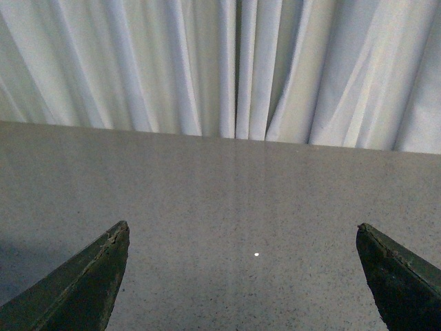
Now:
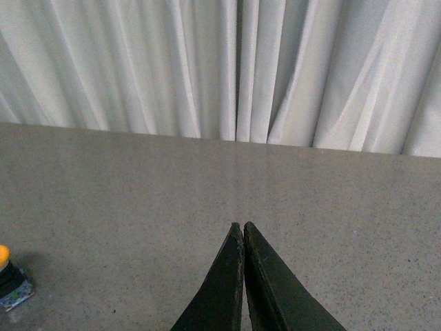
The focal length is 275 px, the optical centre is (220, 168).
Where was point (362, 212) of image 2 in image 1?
[354, 202]
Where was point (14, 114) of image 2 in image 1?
[21, 113]
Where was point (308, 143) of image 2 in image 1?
[304, 141]
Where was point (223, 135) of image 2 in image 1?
[223, 133]
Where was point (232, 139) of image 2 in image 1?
[232, 137]
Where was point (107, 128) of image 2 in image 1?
[112, 127]
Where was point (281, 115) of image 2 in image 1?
[278, 113]
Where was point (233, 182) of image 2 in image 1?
[232, 176]
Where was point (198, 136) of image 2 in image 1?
[199, 134]
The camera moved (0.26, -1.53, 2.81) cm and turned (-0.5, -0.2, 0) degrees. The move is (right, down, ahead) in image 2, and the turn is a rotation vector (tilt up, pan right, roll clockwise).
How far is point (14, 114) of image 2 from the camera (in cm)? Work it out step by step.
Same point in image 1: (21, 113)
Lens distortion: small
Without the rotation = (21, 113) rotated by (0.5, 0.2, 0) degrees = (22, 111)
Shift in x = 22 − 14 = 8 px, too small to triangulate
Depth ≈ 76.9 cm
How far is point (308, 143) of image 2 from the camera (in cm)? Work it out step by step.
Same point in image 1: (304, 141)
Lens distortion: small
Without the rotation = (304, 141) rotated by (0.5, 0.2, 0) degrees = (305, 139)
Shift in y = 139 − 143 = -4 px, too small to triangulate
Depth ≈ 64.5 cm
